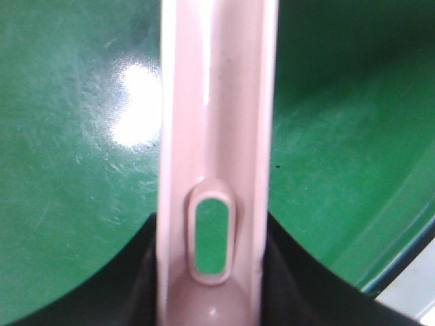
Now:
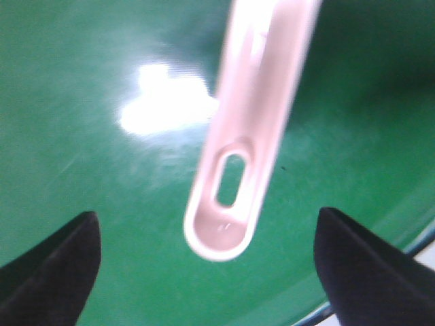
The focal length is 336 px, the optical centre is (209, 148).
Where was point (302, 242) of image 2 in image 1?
[317, 239]
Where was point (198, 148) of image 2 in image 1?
hidden
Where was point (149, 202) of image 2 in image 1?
hidden
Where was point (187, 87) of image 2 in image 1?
[150, 102]
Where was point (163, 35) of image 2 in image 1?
[108, 50]
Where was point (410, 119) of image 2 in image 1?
[407, 82]
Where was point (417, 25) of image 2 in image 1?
out of view
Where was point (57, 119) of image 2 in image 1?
[18, 169]
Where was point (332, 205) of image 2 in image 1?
[341, 193]
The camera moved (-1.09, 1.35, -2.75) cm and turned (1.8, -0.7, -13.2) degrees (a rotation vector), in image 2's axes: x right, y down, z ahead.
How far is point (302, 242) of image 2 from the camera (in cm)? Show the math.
Match in image 1: (317, 239)
Lens distortion: small
With the camera's turn undone = (317, 239) rotated by (-1.8, 0.7, 13.2) degrees = (297, 274)
Parallax in y = 274 - 242 = 32 px
Pixels from centre = 274 - 148 = 126 px
Depth = (focal length × move down - pixels from centre × move ahead) / parallax = (336 × 1.35 - 126 × (-2.75)) / 32 = (453.6 - (-346.5)) / 32 = 800.1 / 32 = 25.0 cm
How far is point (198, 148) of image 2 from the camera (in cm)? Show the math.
Match in image 1: hidden, so can't triangulate
Depth ≈ 24.3 cm
